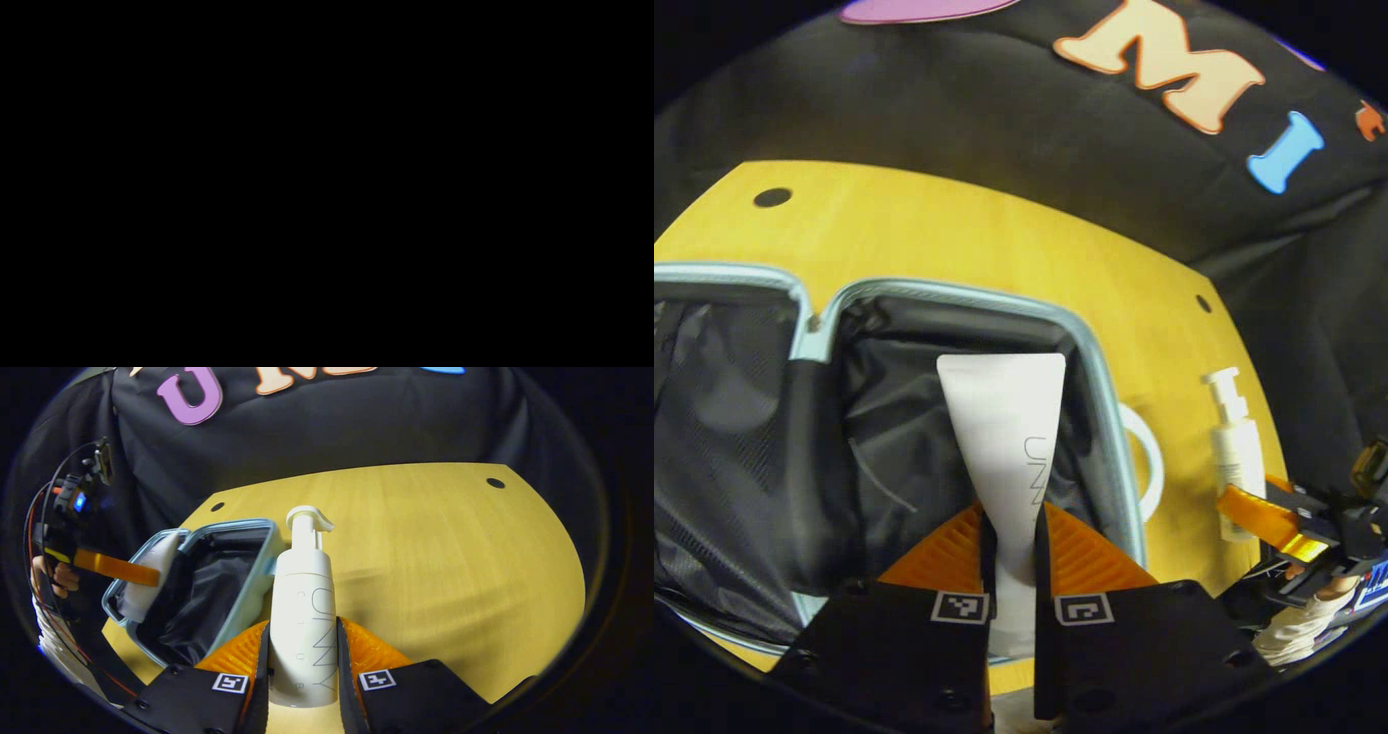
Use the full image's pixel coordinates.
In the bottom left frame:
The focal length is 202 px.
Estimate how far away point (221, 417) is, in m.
0.562
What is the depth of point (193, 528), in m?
0.613
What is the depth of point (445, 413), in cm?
39.6
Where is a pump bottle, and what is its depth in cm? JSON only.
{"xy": [303, 619], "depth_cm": 11.1}
